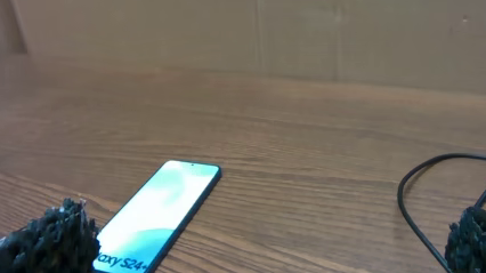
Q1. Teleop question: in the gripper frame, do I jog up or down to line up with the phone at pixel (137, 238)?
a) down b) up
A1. a) down

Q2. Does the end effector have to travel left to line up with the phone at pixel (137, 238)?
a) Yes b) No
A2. a) Yes

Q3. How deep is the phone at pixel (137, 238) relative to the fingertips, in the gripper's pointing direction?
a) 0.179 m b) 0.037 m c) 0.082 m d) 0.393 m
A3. a) 0.179 m

